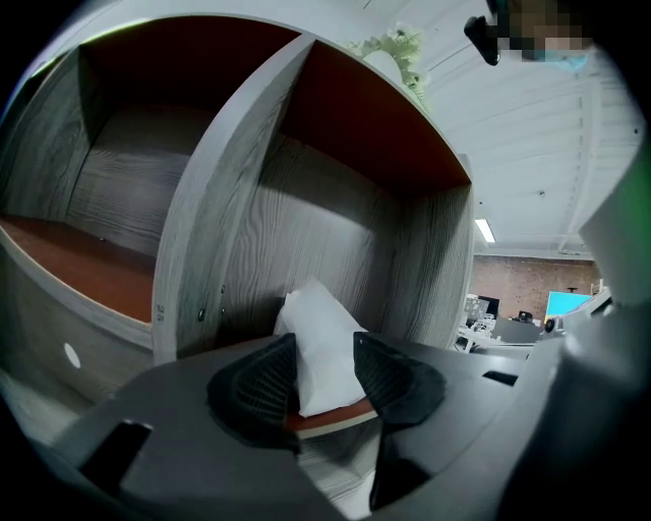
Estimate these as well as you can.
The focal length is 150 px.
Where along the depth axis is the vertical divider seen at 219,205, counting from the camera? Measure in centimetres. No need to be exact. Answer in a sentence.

The vertical divider seen at 219,205 sits 6 cm from the camera.

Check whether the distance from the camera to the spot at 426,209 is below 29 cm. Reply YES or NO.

YES

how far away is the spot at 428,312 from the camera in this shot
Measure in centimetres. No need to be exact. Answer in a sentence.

The camera sees the spot at 428,312 at a depth of 18 cm.

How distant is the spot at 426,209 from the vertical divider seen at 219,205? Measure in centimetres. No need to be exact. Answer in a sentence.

Measured in 3D, the distance from the vertical divider seen at 219,205 to the spot at 426,209 is 27 cm.

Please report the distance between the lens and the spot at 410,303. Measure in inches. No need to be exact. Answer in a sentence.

In camera coordinates, the spot at 410,303 has a depth of 8 in.

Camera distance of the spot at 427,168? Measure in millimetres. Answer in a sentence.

In this image, the depth of the spot at 427,168 is roughly 162 mm.

